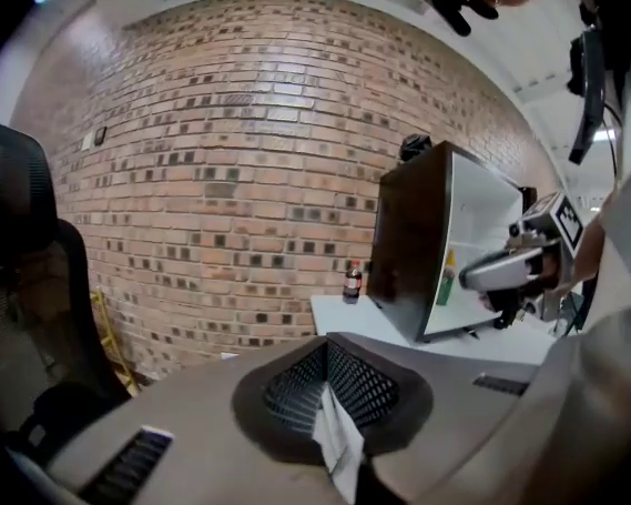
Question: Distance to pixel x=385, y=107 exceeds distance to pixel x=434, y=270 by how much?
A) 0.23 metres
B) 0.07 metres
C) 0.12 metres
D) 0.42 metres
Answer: A) 0.23 metres

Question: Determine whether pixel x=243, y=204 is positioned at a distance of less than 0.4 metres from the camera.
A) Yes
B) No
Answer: B) No

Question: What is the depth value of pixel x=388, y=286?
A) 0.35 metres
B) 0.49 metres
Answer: B) 0.49 metres

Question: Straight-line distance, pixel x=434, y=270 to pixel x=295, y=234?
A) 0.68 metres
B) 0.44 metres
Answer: B) 0.44 metres

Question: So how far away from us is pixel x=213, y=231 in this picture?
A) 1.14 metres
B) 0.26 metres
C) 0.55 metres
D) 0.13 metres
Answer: C) 0.55 metres

